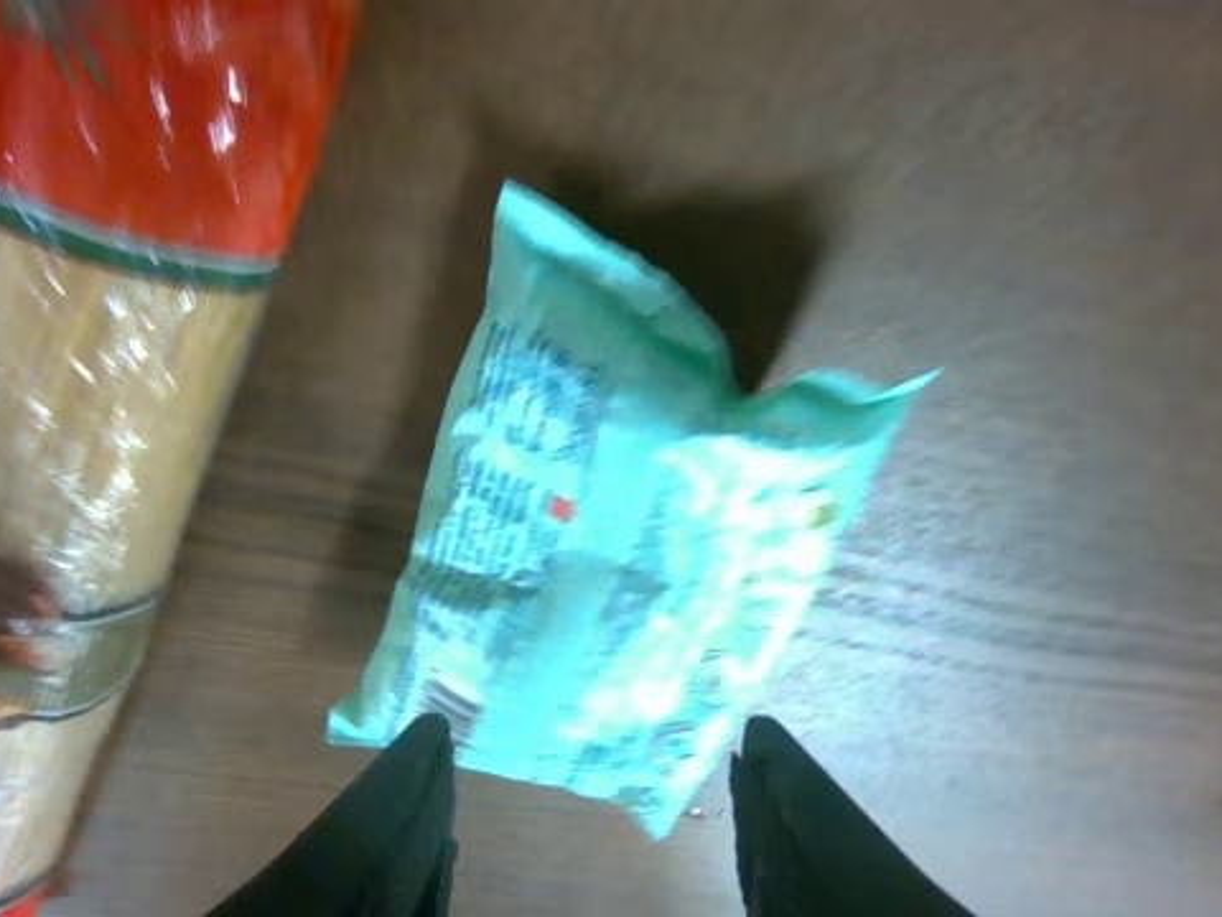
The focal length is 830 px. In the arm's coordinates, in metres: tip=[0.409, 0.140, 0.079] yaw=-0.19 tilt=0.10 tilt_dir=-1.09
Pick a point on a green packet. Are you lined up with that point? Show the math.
Green packet: pixel (645, 497)
Spot straight below the gripper: (573, 522)
Gap right in the picture ~ 0.011 m
Gap up in the picture ~ 0.004 m
Picture right, in the arm's axes = (cos(yaw), sin(yaw)) = (cos(-0.19), sin(-0.19)) = (0.982, -0.189)
Picture up, in the arm's axes = (-sin(yaw), cos(yaw)) = (0.189, 0.982)
Move = gap right * picture right + gap up * picture up = 0.011 * (0.982, -0.189) + 0.004 * (0.189, 0.982) = (0.012, 0.002) m
New position = tip + move = (0.409, 0.140) + (0.012, 0.002) = (0.421, 0.142) m
Distance to move = sqrt(0.012**2 + 0.002**2) = 0.012 m
Lined up (within 0.02 m)? 0.012 < 0.02, so yes
